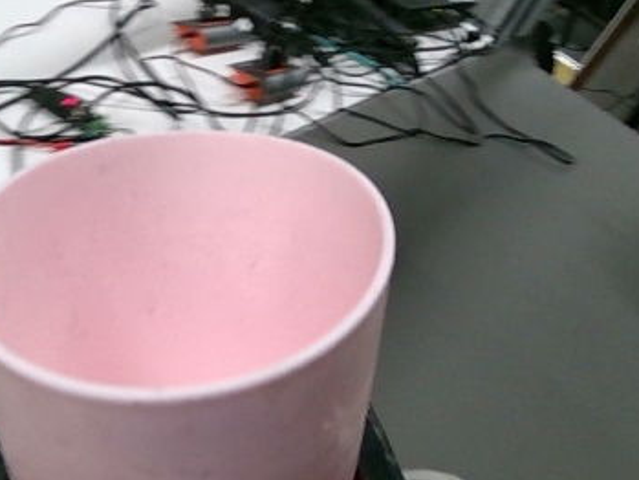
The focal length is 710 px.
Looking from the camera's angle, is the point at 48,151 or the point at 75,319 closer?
the point at 75,319

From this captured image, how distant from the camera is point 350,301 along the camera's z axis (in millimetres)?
125

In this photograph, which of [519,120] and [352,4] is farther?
[519,120]

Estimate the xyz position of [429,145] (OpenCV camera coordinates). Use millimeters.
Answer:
(145, -127, 962)

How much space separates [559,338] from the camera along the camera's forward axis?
76.9 cm

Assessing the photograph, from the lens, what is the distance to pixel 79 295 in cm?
13.4

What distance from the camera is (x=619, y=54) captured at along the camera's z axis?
290.5cm

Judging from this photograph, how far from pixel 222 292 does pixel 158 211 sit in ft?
0.071

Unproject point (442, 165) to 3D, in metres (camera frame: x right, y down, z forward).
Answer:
(0.156, -0.097, 0.933)

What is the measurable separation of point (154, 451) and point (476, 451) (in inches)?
22.24

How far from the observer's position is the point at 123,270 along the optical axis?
0.456 ft

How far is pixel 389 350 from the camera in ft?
2.126

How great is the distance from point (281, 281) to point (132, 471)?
0.060 m

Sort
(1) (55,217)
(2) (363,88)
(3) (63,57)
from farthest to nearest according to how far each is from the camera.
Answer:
1. (2) (363,88)
2. (3) (63,57)
3. (1) (55,217)

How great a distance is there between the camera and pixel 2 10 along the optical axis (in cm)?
79.8

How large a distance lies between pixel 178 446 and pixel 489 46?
134.4 cm

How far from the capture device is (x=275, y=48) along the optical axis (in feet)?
3.008

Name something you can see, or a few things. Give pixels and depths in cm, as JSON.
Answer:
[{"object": "cup", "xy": [174, 372], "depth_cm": 15.3}]
